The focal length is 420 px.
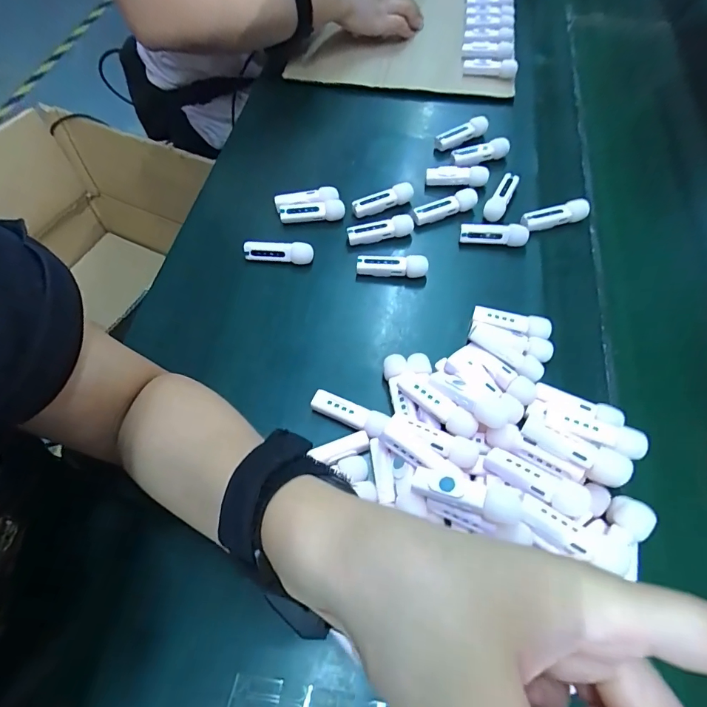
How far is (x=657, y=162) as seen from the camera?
938 mm

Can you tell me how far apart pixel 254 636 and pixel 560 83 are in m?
0.67

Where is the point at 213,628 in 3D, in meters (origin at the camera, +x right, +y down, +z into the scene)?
(-0.087, 0.171, 0.258)

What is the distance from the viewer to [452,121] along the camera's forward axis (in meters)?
0.50

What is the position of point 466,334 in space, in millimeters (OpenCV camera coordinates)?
(93, -16, 342)

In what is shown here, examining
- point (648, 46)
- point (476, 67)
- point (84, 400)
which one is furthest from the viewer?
point (648, 46)

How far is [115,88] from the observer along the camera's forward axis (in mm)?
881

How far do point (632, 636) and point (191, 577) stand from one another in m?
0.25

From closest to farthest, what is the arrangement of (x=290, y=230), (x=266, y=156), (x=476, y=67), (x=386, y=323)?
(x=386, y=323) < (x=290, y=230) < (x=476, y=67) < (x=266, y=156)

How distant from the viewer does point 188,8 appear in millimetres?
434

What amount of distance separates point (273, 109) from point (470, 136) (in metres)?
0.28

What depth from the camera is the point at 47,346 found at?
20.4 centimetres

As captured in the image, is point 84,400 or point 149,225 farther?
point 149,225

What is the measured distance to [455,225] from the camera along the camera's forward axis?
420 millimetres

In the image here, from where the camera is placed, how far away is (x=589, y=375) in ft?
1.17

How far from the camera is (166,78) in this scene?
25.33 inches

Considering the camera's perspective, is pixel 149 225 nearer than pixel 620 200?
Yes

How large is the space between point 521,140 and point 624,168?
0.68m

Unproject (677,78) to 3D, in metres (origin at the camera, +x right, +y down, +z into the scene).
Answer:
(0.572, -0.485, 0.732)

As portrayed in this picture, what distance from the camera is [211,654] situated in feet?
0.83

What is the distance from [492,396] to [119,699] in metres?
0.29

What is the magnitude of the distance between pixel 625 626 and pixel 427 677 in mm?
52

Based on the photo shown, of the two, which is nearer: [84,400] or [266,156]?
[84,400]
